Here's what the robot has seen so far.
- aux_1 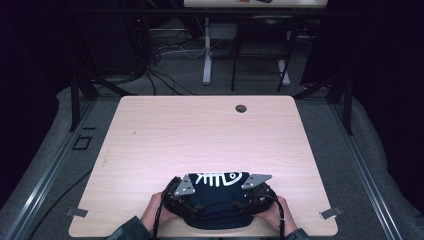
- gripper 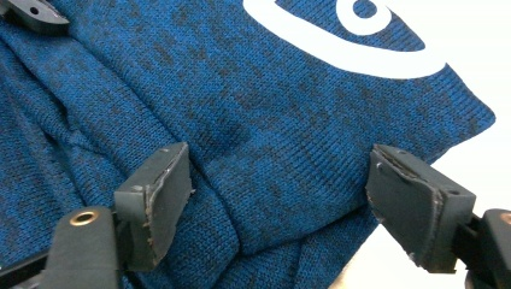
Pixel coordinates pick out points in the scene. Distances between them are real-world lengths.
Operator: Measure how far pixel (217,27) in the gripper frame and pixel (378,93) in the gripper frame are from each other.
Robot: 0.082 meters.
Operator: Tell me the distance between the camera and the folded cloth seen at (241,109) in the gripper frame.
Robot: 0.115 meters.
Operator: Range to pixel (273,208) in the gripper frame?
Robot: 0.100 meters.
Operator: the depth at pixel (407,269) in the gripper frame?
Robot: 0.106 meters.
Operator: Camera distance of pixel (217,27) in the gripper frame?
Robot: 0.128 meters.
